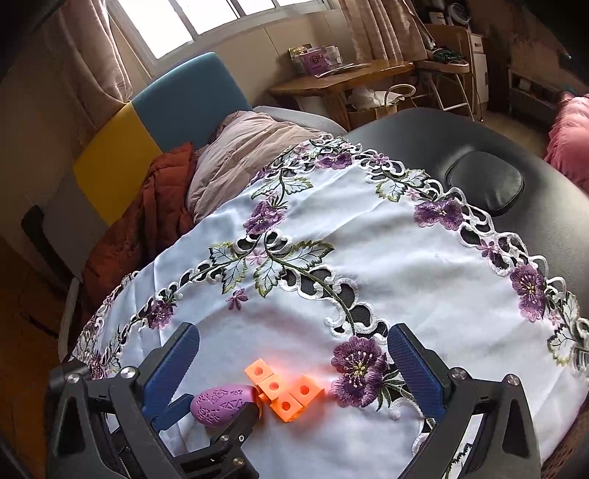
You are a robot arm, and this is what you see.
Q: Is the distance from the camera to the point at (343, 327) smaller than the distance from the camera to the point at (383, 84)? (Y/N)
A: Y
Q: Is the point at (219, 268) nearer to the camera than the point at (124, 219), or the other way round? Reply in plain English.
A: The point at (219, 268).
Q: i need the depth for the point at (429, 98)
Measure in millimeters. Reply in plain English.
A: 1023 millimetres.
